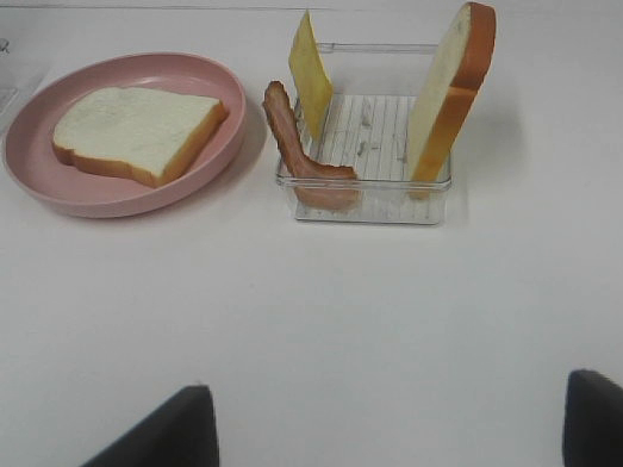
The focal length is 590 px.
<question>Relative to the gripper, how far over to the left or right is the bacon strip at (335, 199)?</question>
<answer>left: 2.9 centimeters</answer>
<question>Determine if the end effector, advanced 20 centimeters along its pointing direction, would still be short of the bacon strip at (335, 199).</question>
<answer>yes</answer>
